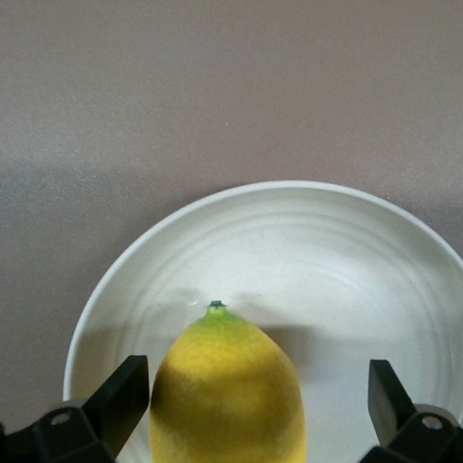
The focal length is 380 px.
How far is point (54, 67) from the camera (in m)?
0.169
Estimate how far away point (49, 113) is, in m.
0.171
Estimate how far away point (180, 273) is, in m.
0.171
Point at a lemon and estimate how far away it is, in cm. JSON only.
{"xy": [227, 405], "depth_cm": 12.9}
